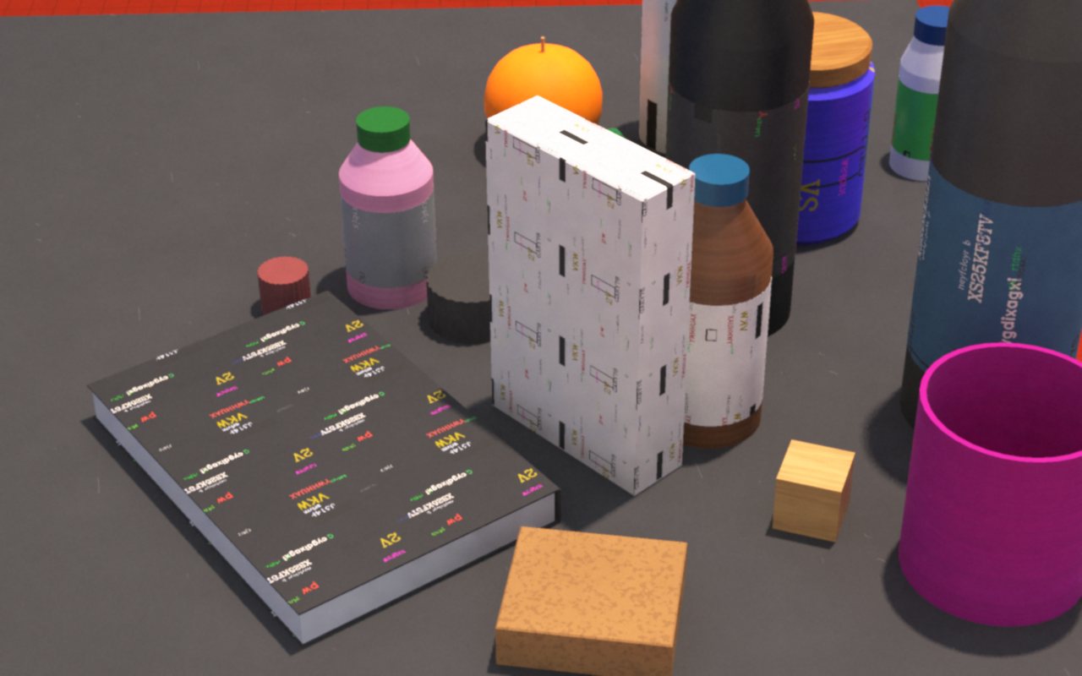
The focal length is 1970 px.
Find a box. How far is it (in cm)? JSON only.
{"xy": [592, 603], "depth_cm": 91.1}
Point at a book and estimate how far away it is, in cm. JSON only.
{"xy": [322, 464], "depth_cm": 99.9}
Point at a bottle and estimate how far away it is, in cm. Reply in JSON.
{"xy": [725, 308], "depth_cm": 99.1}
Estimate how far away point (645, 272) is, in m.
0.934
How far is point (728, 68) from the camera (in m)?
1.020
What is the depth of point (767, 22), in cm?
101.1
